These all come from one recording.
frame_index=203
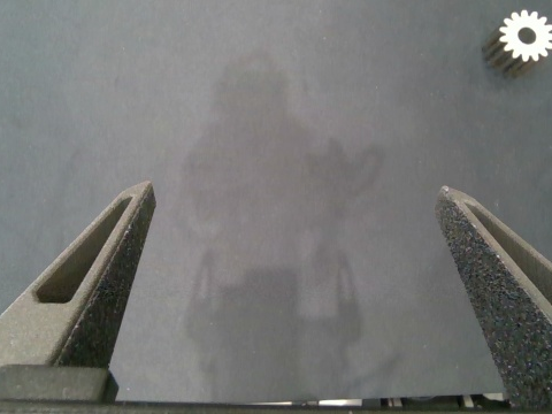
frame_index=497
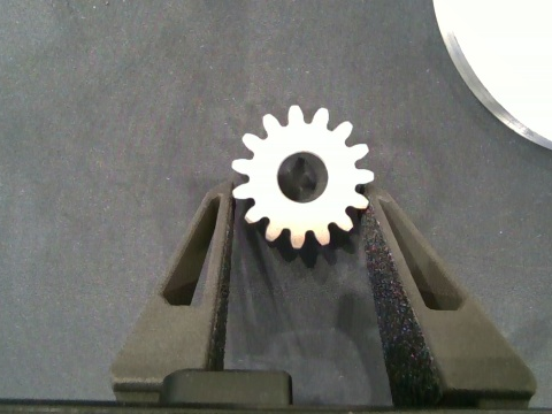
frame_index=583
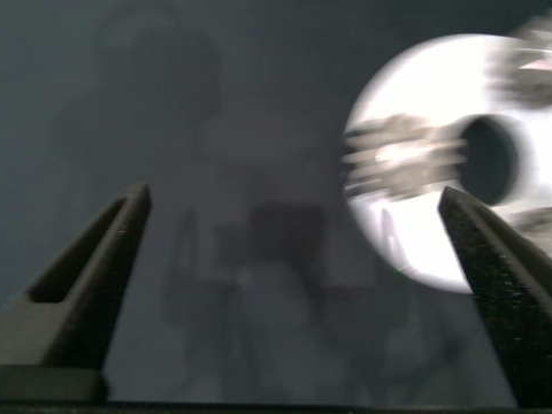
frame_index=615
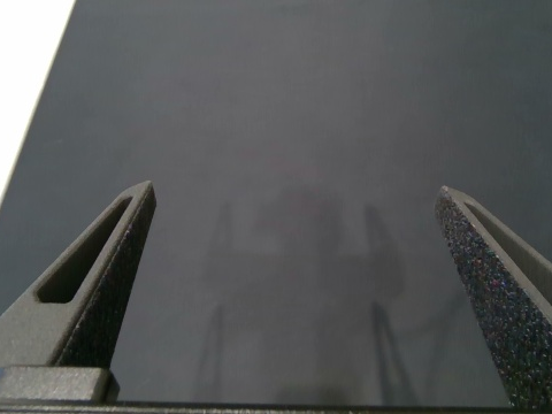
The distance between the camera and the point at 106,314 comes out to 8.3 cm.
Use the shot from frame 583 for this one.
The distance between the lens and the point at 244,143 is 20.1 cm.
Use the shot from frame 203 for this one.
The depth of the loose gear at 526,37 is 30.0 cm.
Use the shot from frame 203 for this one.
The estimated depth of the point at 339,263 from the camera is 29.1 cm.
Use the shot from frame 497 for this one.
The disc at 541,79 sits 13.4 cm from the camera.
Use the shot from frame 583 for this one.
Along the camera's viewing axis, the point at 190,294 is 19.8 cm out.
